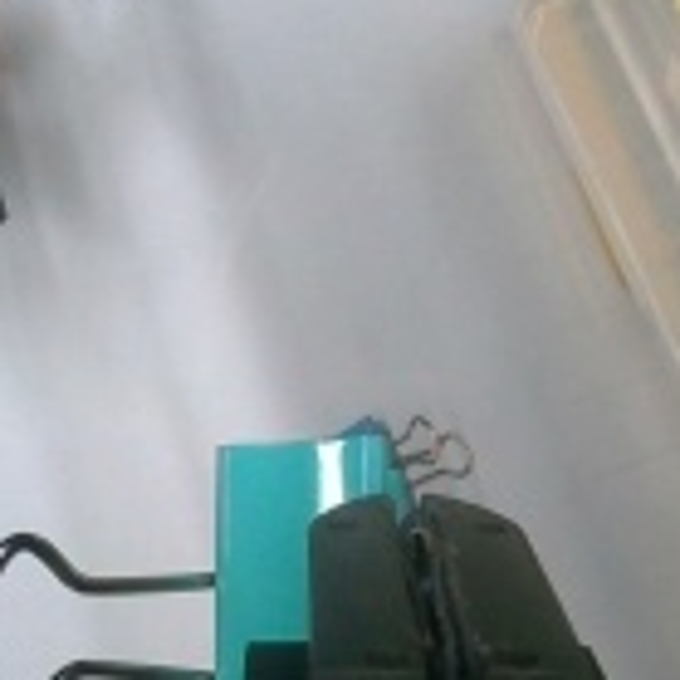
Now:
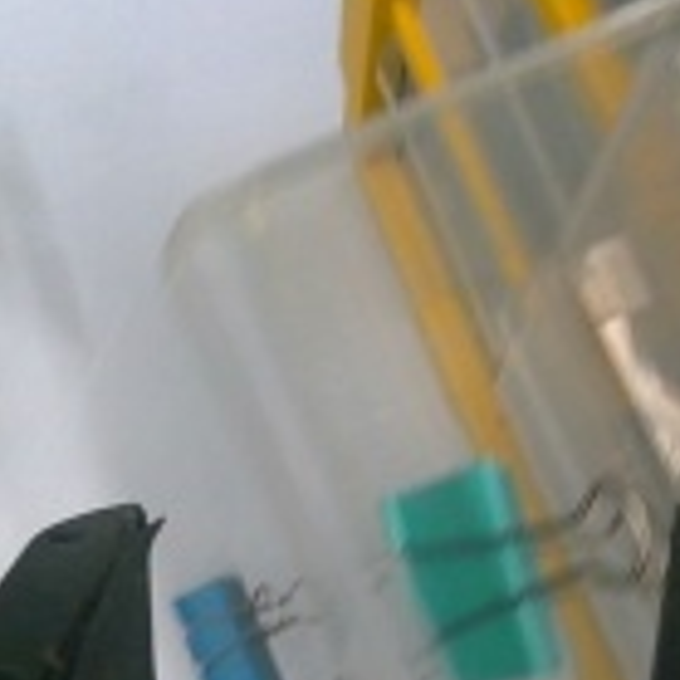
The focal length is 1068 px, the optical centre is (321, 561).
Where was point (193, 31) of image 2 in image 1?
out of view
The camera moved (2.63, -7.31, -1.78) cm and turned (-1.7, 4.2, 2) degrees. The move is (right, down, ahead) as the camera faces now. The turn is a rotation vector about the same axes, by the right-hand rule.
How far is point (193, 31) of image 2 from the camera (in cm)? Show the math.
Same point in image 1: out of view, so can't triangulate
Depth by eye ≈ 46.1 cm
